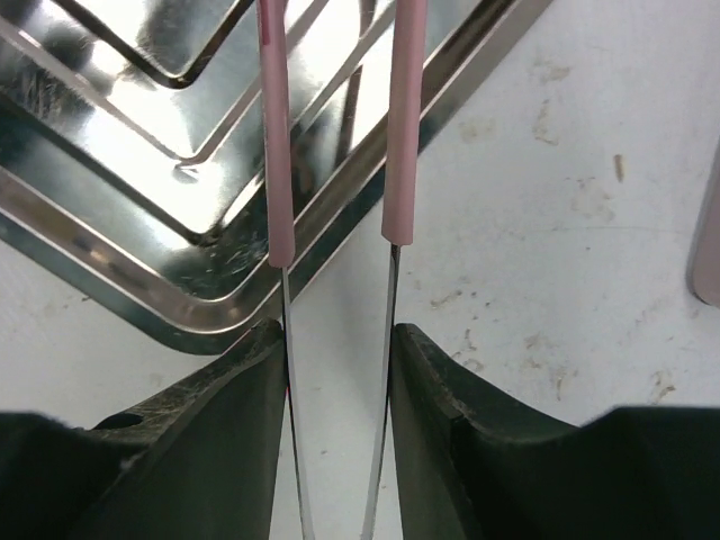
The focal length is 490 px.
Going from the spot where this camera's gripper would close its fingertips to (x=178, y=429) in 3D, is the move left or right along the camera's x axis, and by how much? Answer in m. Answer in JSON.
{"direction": "left", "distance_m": 0.017}

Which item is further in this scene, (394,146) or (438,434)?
(394,146)

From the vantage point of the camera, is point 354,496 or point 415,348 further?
point 354,496

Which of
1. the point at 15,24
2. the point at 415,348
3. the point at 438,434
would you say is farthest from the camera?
the point at 15,24

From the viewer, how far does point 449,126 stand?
20.4cm

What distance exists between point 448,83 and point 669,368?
189 millimetres

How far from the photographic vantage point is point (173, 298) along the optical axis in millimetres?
210

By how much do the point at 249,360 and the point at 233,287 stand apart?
0.115 meters

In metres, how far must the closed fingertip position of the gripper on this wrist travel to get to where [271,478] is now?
0.047

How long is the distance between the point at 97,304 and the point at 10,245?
40mm

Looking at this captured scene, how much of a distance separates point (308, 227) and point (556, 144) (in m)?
0.112

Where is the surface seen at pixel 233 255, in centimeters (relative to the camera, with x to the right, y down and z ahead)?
(-5.5, -0.6, 20.9)

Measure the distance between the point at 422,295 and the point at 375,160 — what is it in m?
0.066

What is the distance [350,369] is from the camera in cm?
23.4

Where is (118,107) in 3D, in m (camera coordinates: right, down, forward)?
(-0.094, -0.063, 0.186)

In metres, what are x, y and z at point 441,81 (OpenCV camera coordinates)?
(0.032, -0.074, 0.192)

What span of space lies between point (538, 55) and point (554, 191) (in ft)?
0.188

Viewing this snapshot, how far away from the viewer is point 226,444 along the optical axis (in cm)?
7.2

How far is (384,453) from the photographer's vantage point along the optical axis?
251mm

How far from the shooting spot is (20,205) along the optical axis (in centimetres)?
18.9

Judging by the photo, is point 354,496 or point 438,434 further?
point 354,496

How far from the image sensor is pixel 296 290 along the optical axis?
0.688 feet

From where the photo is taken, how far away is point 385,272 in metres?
0.221

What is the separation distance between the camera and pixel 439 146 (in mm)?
206

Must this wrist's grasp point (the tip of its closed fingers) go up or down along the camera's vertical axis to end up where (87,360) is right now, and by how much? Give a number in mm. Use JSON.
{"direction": "down", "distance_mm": 23}

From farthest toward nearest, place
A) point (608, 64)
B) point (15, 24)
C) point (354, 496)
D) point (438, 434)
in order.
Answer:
point (354, 496), point (608, 64), point (15, 24), point (438, 434)

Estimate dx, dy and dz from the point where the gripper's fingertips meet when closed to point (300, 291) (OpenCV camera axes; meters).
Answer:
(-0.018, -0.009, 0.061)
